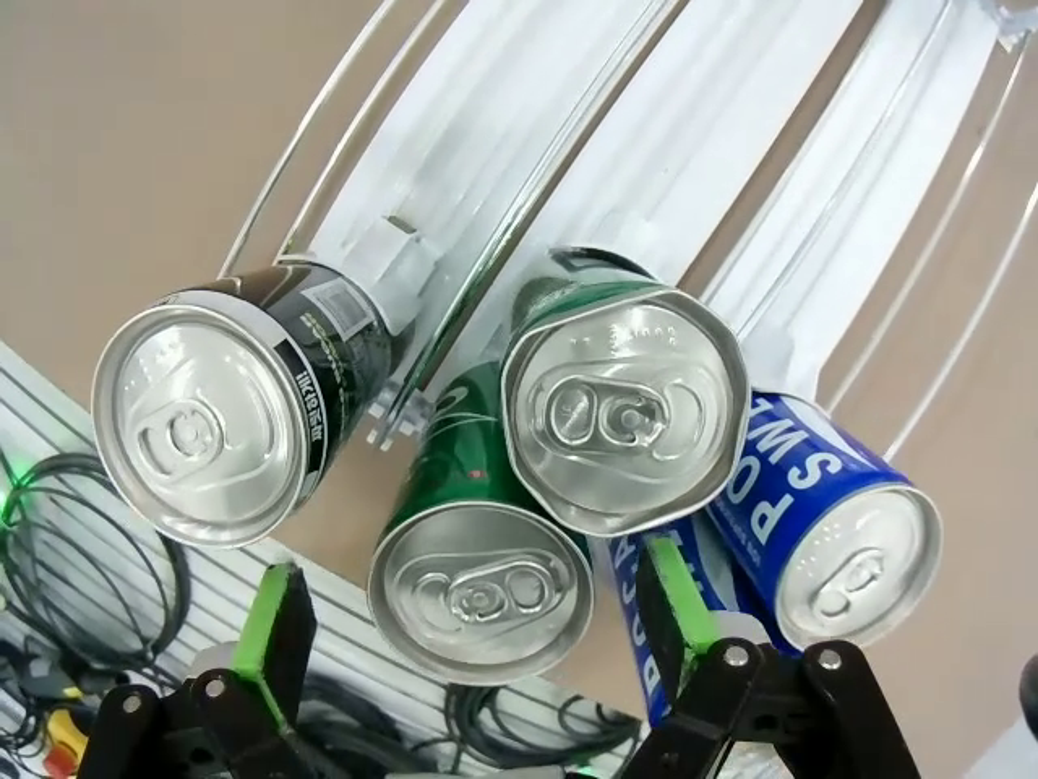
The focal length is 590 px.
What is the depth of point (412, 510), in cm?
12.0
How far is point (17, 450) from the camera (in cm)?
41.0
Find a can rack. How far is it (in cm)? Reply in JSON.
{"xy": [513, 146], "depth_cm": 21.9}
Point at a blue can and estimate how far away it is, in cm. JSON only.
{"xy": [834, 536], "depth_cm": 12.4}
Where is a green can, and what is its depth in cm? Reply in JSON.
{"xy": [480, 593], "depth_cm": 12.4}
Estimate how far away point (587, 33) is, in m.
0.21
